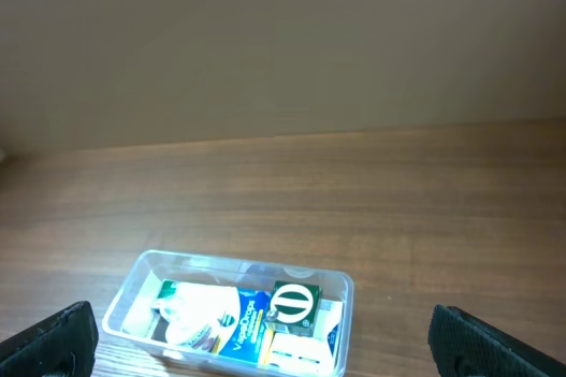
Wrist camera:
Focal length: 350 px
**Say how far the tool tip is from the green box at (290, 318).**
36.6 centimeters.

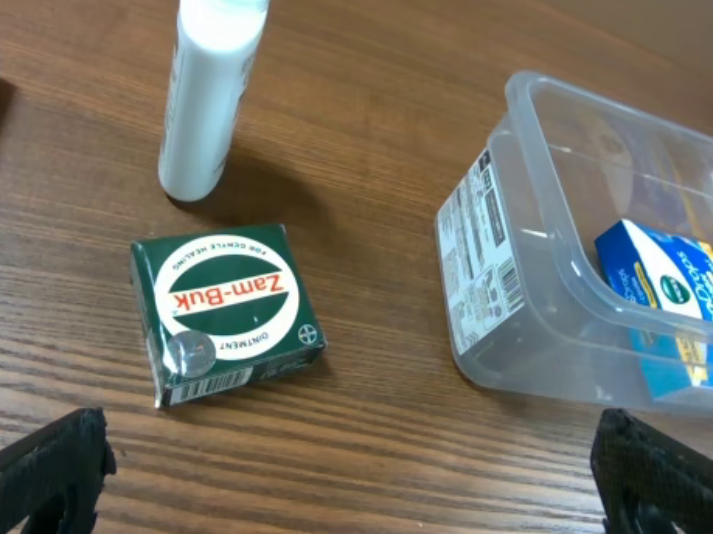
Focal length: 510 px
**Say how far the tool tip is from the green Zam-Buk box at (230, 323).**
10.3 centimeters.

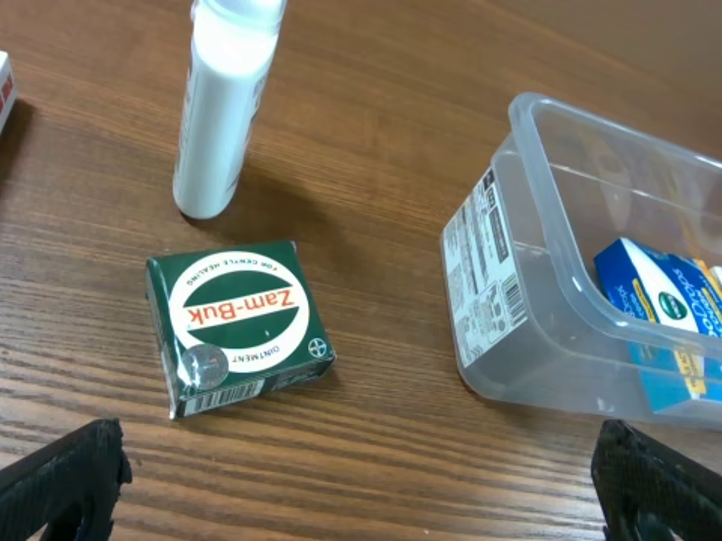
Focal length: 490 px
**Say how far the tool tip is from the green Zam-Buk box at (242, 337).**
10.3 centimeters.

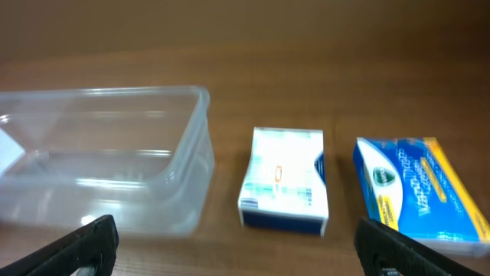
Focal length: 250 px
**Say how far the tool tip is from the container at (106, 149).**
32.0 centimeters.

